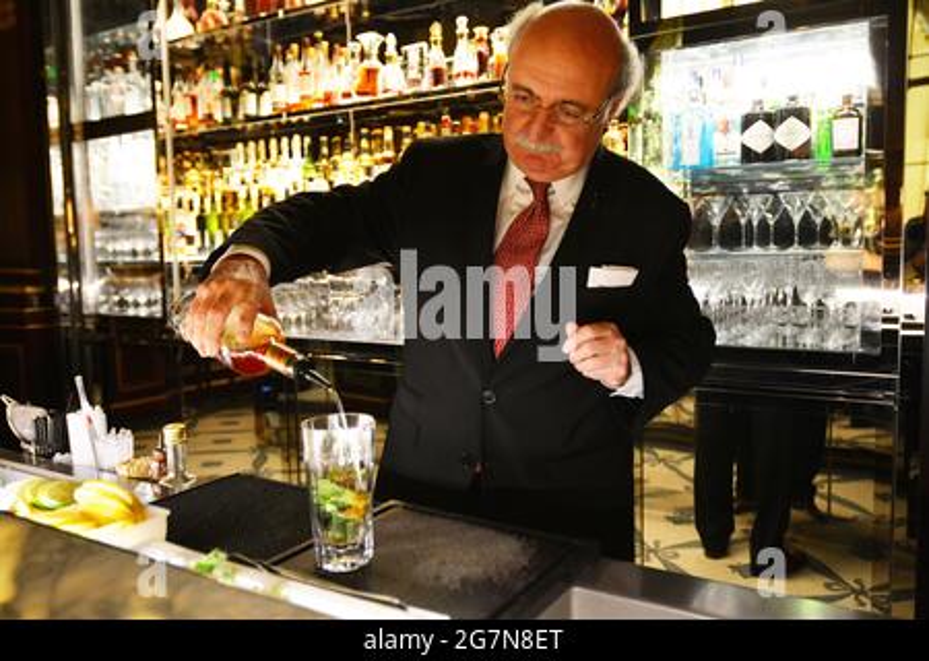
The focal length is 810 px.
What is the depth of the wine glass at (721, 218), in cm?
297.9
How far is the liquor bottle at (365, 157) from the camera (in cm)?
387.1
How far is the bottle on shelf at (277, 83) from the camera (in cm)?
416.4
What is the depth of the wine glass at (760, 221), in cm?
292.0
